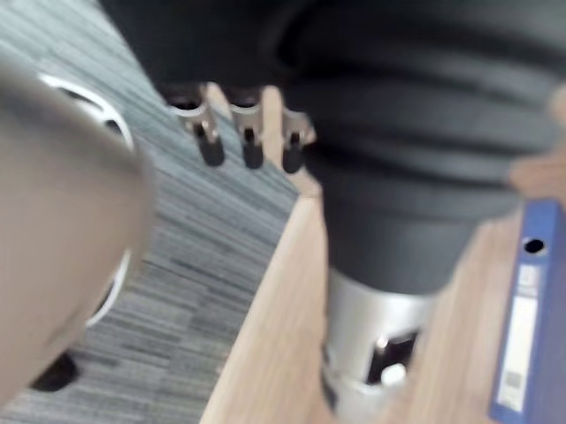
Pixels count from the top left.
Camera distance of point column 78, row 140?
4.4 in
Camera distance of point column 271, row 240?
26.2 in
Camera distance of point column 133, row 358?
20.0 in
Camera distance of point column 296, row 299?
24.3 in
Camera distance of point column 187, row 391?
21.6 in
Camera distance of point column 18, row 291?
3.4 in
How far is point column 321, row 330 from where the picture was taken?
25.1 in
what is distance between point column 133, row 358 and point column 18, row 291
20.8 in
